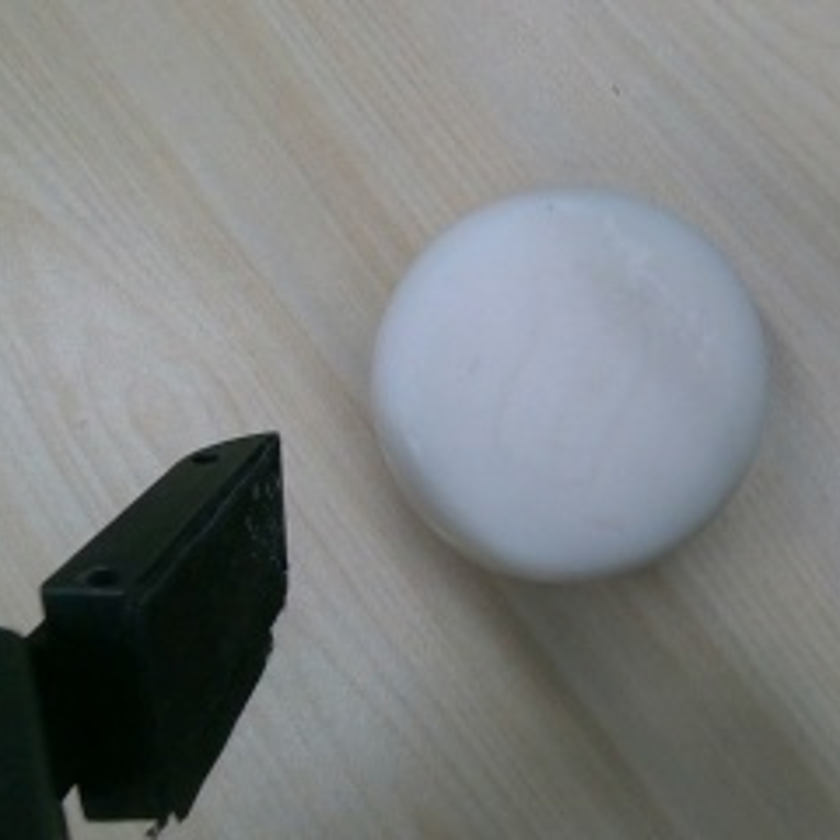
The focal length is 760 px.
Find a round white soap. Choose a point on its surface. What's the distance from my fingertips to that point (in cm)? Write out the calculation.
Where the fingertips would meet: at (552, 463), depth ~ 11.2 cm
Round white soap: at (572, 344), depth ~ 11.8 cm
Forward = object depth - fingertip depth = 11.8 - 11.2 = 0.6 cm
Right of the fingertips ~ 0.4 cm
Down from the fingertips ~ -1.8 cm
Total distance = sqrt(forward**2 + right**2 + down**2) = sqrt(0.6**2 + 0.4**2 + (-1.8)**2) = 1.9 cm
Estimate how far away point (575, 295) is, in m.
0.119
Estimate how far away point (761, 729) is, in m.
0.148
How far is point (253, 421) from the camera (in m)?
0.156
